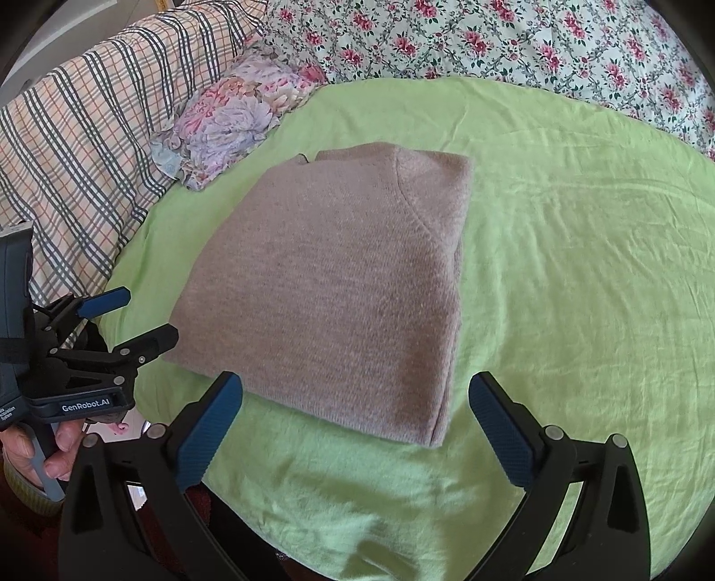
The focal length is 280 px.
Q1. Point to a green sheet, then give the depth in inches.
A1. 581,267, 7 in

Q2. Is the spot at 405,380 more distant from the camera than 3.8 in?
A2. Yes.

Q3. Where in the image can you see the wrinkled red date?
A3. Not in this picture.

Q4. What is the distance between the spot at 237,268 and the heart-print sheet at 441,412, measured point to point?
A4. Heart-print sheet not found.

